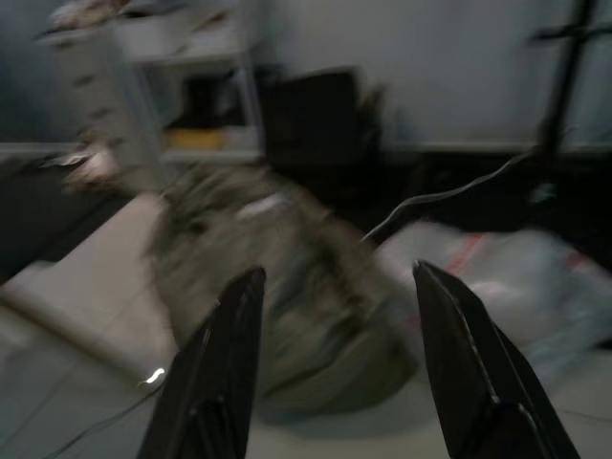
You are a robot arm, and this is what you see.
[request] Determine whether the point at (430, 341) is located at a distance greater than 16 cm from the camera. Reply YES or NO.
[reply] NO
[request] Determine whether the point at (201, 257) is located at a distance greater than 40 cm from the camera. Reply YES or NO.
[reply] YES
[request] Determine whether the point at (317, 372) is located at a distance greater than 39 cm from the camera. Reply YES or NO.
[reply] YES
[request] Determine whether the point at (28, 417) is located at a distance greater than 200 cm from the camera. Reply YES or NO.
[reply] NO
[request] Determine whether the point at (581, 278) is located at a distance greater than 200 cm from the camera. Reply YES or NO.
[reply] NO
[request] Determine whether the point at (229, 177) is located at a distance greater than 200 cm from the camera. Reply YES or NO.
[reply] NO
